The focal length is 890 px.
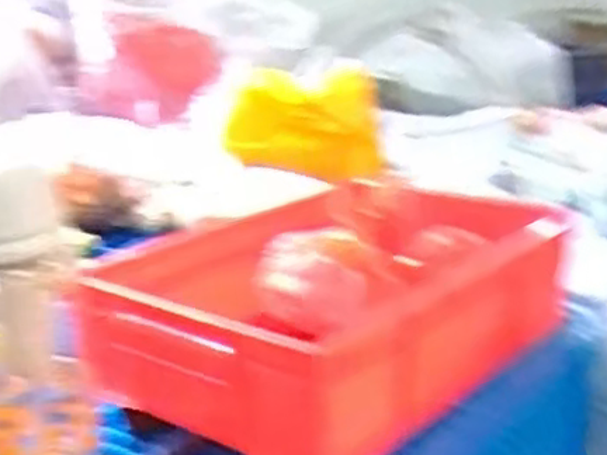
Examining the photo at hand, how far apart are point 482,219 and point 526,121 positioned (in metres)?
0.517

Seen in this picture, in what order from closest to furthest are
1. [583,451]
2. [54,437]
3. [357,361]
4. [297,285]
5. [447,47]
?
[357,361] < [54,437] < [297,285] < [583,451] < [447,47]

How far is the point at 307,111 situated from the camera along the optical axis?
1.160 meters

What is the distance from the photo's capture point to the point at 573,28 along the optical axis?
8.831 ft

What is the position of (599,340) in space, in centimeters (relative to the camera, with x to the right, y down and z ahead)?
(25.3, 9.7, 76.8)

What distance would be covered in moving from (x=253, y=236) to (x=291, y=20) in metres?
0.657

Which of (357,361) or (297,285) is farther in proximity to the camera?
(297,285)

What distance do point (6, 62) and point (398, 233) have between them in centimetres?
65.8

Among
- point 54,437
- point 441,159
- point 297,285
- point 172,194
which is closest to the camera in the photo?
point 54,437

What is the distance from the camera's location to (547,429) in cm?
73.9

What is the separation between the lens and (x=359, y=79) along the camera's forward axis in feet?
3.756

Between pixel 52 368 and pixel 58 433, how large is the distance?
45 mm

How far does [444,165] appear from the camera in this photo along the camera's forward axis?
47.28 inches

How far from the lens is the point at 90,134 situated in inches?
44.89

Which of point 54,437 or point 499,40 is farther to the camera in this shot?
point 499,40

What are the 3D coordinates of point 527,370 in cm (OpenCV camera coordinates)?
(17.2, 11.0, 68.8)

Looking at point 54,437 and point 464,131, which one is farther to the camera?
point 464,131

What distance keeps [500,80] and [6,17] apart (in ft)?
3.627

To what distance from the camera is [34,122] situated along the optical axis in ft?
3.622

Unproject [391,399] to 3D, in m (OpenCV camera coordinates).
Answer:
(0.060, 0.118, 0.613)

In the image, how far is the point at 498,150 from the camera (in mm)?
1189

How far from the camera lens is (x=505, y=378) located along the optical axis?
0.675 metres

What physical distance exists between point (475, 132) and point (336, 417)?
2.362 feet
